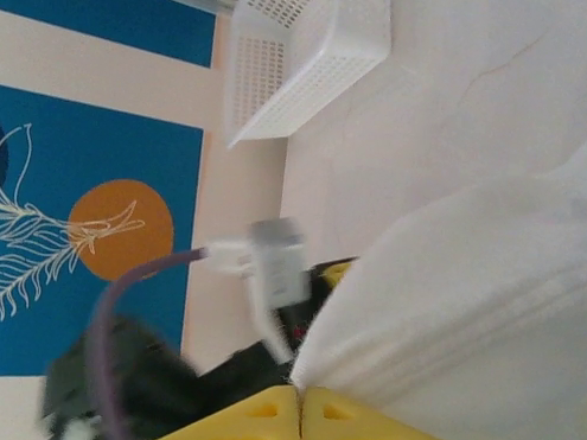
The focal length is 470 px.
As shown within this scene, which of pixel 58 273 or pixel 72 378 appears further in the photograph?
pixel 58 273

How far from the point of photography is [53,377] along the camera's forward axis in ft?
0.776

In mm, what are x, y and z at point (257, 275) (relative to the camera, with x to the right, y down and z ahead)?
(-19, 30, 247)

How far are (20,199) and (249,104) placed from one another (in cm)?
37.3

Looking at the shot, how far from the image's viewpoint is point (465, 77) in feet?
1.440

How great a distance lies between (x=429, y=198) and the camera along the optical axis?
459mm

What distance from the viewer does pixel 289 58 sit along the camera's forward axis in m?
0.799

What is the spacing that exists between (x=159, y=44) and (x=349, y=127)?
0.370 meters

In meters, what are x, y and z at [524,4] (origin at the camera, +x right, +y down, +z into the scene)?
(0.191, -0.178, 0.390)

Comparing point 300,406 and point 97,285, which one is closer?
point 300,406

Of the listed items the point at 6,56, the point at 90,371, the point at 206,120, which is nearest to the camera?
the point at 90,371

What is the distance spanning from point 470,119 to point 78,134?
56.0 centimetres

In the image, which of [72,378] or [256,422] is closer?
[256,422]

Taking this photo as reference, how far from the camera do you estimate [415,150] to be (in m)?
0.489

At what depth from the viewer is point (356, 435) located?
7.0 centimetres

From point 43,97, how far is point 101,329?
0.571 meters

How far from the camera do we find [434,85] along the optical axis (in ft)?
1.565

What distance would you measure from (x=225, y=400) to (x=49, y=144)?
0.569 m

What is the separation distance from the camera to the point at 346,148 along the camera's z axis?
61.5cm

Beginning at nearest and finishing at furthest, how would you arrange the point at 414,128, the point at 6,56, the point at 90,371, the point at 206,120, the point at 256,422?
the point at 256,422, the point at 90,371, the point at 414,128, the point at 6,56, the point at 206,120

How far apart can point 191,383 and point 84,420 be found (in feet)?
0.180

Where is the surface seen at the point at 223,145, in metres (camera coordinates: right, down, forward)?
(-0.119, -0.127, 0.805)

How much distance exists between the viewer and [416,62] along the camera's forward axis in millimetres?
509
